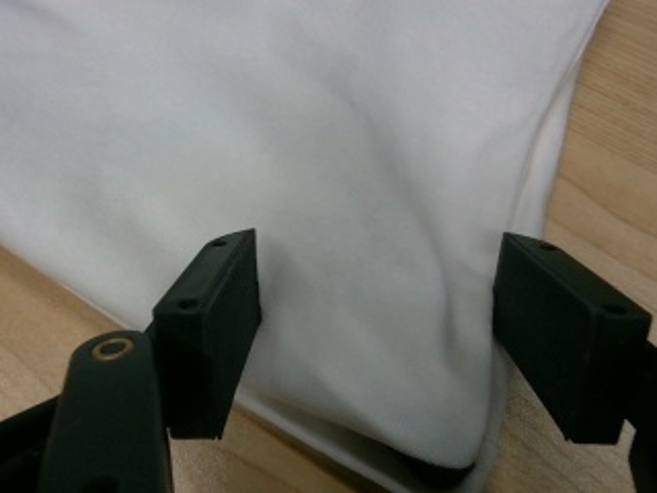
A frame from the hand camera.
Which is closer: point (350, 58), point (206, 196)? point (206, 196)
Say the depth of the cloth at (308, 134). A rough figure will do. 0.13m
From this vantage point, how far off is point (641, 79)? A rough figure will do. 0.14m
